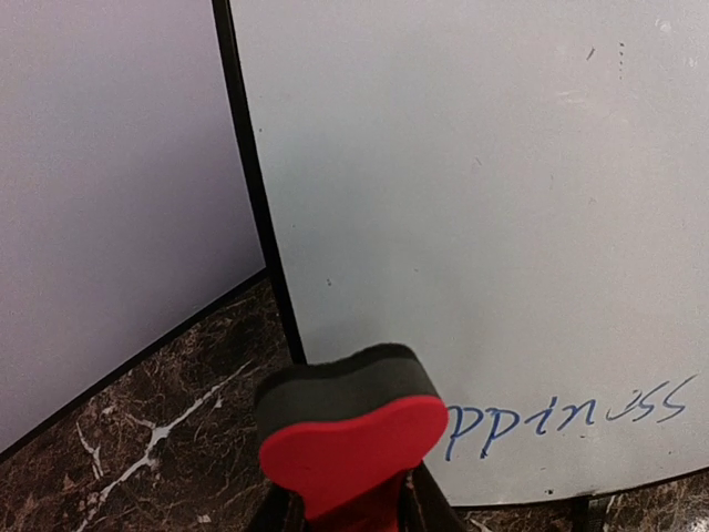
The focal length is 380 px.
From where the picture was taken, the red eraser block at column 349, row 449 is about 2.7in away.
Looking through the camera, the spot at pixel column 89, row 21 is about 7.9in away.
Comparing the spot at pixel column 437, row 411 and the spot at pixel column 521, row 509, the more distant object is the spot at pixel column 521, row 509.
